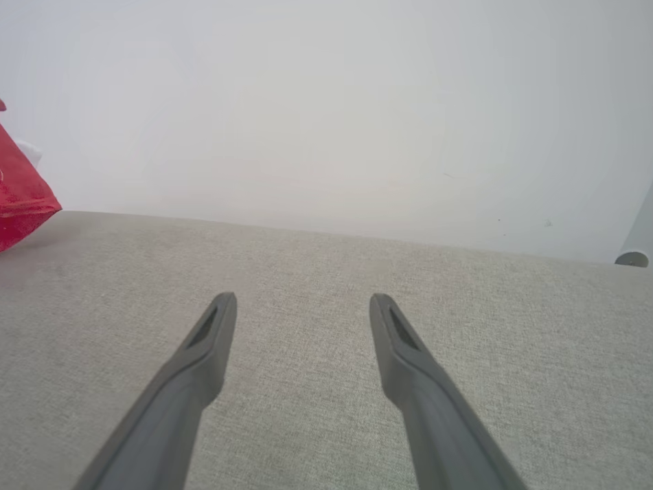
[request] the depth at the point at <155, 335> in metres?
[reply] 0.238 metres
[request] How far would I have to move to get from the point at <91, 267> to the point at <209, 139> in a straight line in metres?
[reply] 0.305 metres
[request] Looking at this photo, what's the depth of the point at <20, 82> in metres?
[reply] 0.578 metres
[request] Looking at this photo, what's the depth of the point at <385, 229> in metres?
[reply] 0.563 metres
[request] Compute the depth of the point at <91, 267> in camera coordinates. In metres, please.
[reply] 0.325 metres
[request] What's the distance to the point at <29, 403> from the camera position in metres?
[reply] 0.193 metres
[request] What's the range from the camera to the point at <575, 90> in metres?
[reply] 0.410 metres
